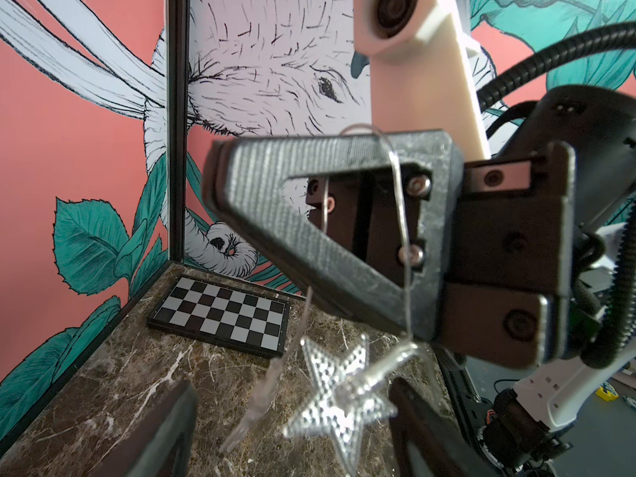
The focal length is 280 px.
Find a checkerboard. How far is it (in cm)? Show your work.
Location: (227, 317)
Edge pixels: (163, 302), (285, 331)
Size in pixels = √((285 − 163)² + (331 − 302)²) = 125 px
True size ≈ 27.1 cm
Depth = focal length × true size ÷ size in pixels = 280 × 27.1 ÷ 125 = 60.7 cm
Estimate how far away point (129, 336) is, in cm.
54.6
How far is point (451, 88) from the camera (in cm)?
11.4
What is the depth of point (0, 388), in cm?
38.3
